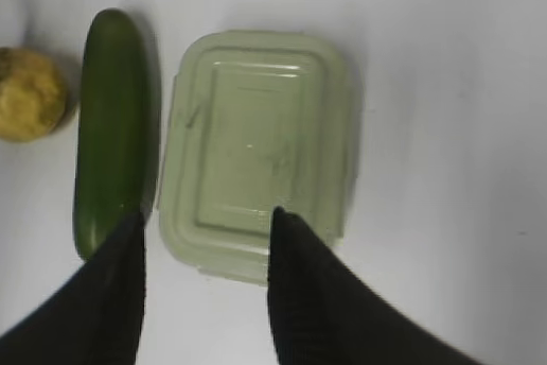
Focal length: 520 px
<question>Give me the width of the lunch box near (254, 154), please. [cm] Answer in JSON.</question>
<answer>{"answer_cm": 12.7}</answer>
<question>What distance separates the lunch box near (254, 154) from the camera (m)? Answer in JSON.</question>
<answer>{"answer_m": 0.300}</answer>
